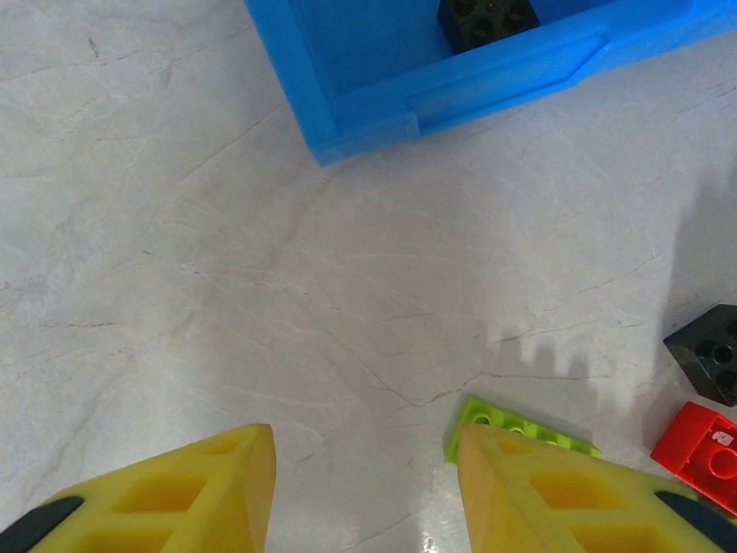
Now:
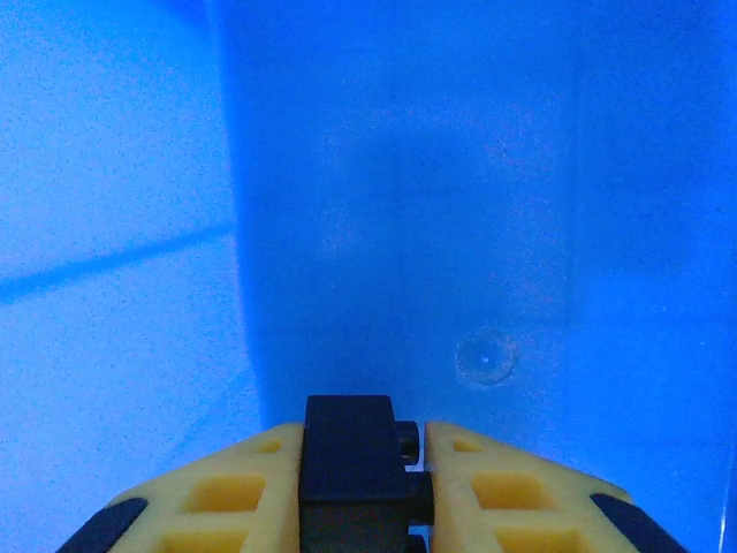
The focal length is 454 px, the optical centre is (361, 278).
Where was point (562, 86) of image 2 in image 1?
out of view
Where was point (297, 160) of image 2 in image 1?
out of view
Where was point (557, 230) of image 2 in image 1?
out of view
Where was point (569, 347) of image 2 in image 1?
out of view
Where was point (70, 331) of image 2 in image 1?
out of view
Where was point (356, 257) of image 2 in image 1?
out of view
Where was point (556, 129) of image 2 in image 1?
out of view
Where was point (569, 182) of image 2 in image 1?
out of view
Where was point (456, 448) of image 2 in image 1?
on the gripper
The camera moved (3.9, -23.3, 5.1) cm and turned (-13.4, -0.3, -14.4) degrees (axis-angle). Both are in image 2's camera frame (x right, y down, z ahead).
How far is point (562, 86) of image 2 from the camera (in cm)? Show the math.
Same point in image 1: out of view, so can't triangulate
Estimated depth ≈ 10.1 cm
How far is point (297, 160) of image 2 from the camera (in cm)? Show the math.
Same point in image 1: out of view, so can't triangulate
Estimated depth ≈ 11.1 cm
